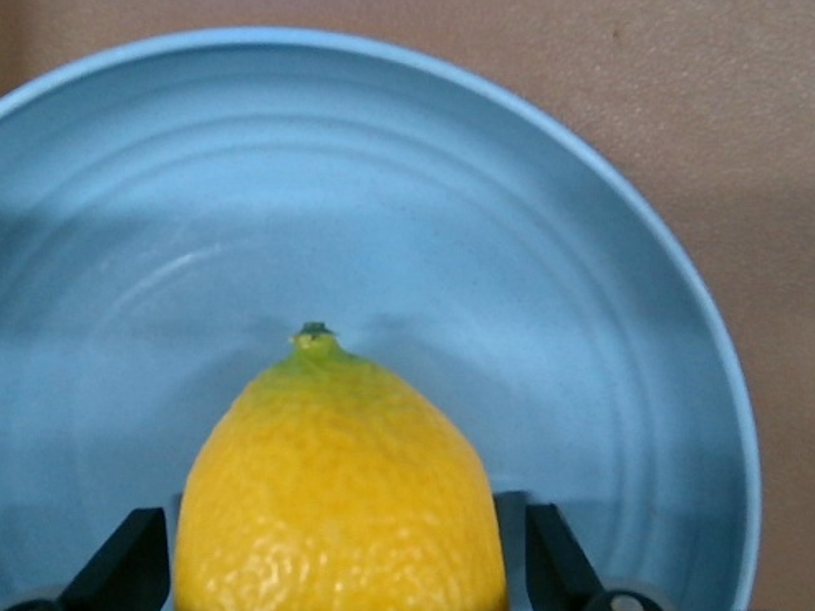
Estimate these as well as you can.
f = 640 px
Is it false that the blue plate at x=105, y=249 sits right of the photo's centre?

Yes.

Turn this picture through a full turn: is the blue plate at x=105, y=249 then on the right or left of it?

Left.

